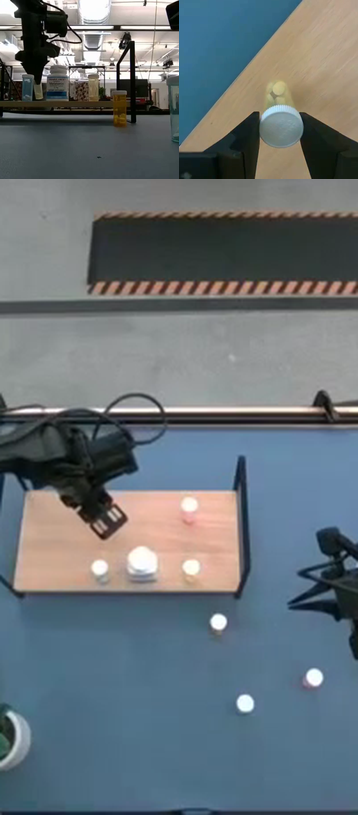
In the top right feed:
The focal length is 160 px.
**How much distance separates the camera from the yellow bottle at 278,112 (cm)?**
It's 9.3 cm away.

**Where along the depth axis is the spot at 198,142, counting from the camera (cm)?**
Roughly 18.4 cm.

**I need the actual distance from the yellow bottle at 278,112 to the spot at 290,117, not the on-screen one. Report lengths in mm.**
Best guess: 8 mm.

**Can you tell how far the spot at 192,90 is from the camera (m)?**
0.219 m or so.

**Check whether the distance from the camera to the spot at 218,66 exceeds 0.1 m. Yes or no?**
Yes

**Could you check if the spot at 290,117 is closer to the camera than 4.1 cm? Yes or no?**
No

